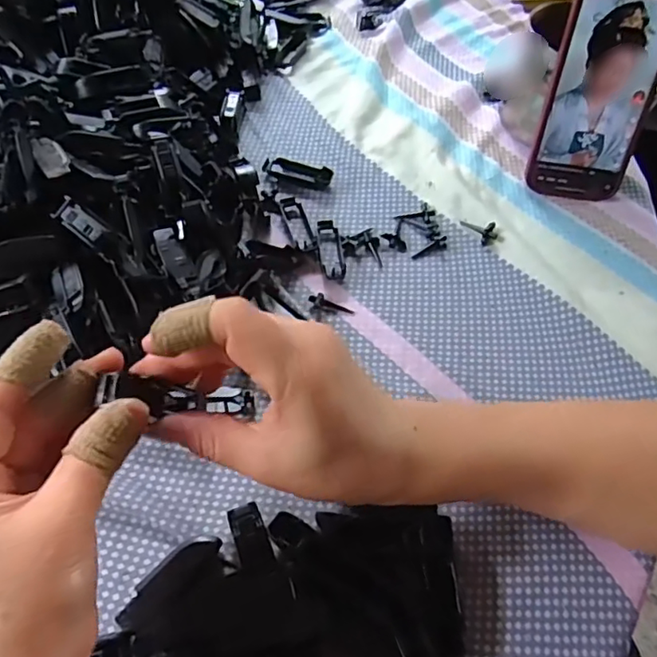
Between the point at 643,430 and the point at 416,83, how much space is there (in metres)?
0.384

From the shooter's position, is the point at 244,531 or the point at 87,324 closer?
the point at 244,531

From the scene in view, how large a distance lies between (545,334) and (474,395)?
0.073m

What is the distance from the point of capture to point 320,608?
0.878 feet

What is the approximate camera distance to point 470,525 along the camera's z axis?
0.316 m

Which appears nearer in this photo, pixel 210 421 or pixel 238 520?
pixel 210 421

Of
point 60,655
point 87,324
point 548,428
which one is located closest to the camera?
point 60,655

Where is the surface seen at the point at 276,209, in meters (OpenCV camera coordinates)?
(-0.039, -0.091, 0.430)

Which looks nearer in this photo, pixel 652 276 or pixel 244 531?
pixel 244 531

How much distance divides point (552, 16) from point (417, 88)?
128 mm

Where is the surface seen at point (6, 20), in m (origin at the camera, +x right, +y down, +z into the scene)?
(-0.248, -0.239, 0.440)

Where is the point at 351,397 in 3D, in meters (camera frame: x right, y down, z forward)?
(0.009, 0.028, 0.231)

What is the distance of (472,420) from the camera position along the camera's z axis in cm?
27.1

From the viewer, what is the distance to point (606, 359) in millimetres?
374

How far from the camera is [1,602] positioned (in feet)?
0.622

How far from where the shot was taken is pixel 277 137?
0.475 m

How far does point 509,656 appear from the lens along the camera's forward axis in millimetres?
285

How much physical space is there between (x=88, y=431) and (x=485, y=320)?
0.265m

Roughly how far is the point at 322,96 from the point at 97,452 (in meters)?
0.395

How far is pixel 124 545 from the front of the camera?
306 millimetres

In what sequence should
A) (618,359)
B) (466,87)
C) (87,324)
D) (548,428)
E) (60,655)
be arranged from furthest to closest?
(466,87) > (618,359) > (87,324) > (548,428) > (60,655)

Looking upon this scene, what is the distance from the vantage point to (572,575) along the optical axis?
30.4 cm

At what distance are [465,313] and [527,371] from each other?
2.23 inches
